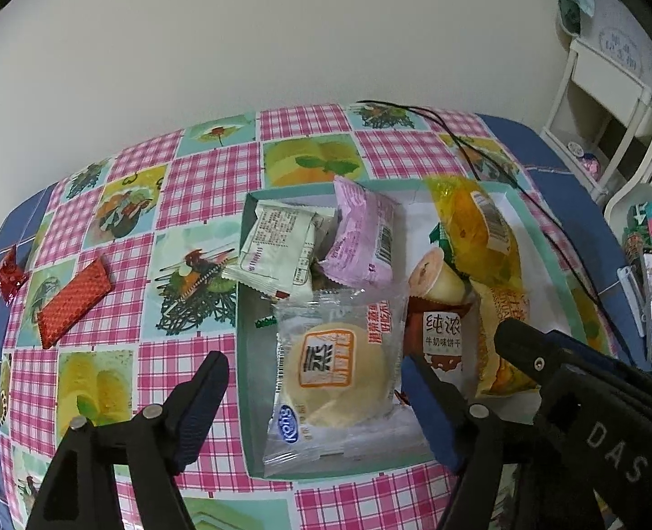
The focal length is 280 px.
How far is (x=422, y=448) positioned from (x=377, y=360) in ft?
0.254

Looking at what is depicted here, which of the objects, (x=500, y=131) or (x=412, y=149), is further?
(x=500, y=131)

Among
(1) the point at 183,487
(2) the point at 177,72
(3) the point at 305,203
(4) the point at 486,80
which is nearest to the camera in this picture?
(1) the point at 183,487

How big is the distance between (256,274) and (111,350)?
0.163 m

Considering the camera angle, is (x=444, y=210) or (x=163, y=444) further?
(x=444, y=210)

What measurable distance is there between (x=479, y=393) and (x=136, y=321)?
0.286 meters

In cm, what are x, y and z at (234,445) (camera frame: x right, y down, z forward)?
(-6.4, 12.6, 15.8)

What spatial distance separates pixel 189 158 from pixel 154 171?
0.173ft

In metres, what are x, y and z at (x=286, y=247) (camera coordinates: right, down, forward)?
(-0.028, -0.012, 0.193)

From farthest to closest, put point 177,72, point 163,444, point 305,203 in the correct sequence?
point 177,72, point 305,203, point 163,444

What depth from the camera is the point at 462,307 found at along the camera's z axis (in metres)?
0.193

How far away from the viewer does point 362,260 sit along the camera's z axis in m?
0.197

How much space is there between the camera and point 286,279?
0.186 m

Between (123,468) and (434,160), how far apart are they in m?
0.457

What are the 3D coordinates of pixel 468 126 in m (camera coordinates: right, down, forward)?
(0.235, -0.230, 0.376)

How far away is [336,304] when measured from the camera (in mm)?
143

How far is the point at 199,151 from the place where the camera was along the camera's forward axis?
0.325 metres

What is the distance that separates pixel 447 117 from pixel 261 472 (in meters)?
0.508

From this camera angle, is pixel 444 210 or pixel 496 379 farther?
pixel 444 210

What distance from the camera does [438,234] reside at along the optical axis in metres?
0.230

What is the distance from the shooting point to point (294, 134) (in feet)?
1.109

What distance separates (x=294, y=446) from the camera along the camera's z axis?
0.114 m

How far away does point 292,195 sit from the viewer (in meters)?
0.254
